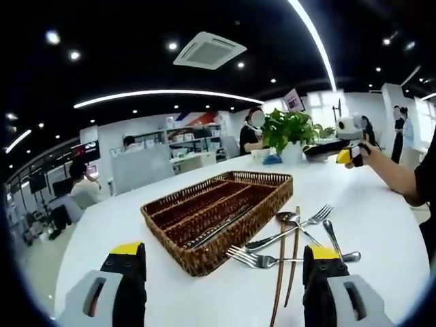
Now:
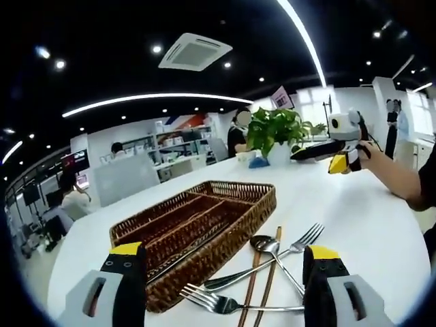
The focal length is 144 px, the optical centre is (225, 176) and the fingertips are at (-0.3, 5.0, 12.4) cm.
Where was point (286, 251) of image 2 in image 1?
[305, 222]
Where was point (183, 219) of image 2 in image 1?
[213, 200]
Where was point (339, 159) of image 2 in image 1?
[344, 153]
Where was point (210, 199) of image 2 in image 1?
[237, 185]
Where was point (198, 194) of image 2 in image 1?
[225, 180]
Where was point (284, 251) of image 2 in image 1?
[304, 221]
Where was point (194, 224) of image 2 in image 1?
[226, 203]
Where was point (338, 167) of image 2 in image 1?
[343, 159]
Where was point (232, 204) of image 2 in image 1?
[259, 187]
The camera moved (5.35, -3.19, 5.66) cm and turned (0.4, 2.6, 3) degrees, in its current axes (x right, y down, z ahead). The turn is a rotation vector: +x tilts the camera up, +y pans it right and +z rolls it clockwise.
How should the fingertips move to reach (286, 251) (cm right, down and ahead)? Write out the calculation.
In image 1: (305, 222)
Lens distortion: too large to triangulate
Estimated depth ≈ 17.8 cm
Right of the camera ≈ 8.9 cm
Down from the camera ≈ 11.0 cm
Offset = (right, down, depth) − fingertips = (8.9, 11.0, 17.8) − (-0.3, 5.0, 12.4) = (9.2, 6.0, 5.4) cm
If I closed now, would that point be between the fingertips? no
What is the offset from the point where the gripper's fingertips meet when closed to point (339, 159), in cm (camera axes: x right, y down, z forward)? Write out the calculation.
In image 1: (344, 153)
Lens distortion: too large to triangulate
Estimated depth ≈ 17.2 cm
Right of the camera ≈ 17.7 cm
Down from the camera ≈ -2.7 cm
Offset = (right, down, depth) − fingertips = (17.7, -2.7, 17.2) − (-0.3, 5.0, 12.4) = (18.0, -7.7, 4.8) cm
If I closed now, would that point be between the fingertips? no
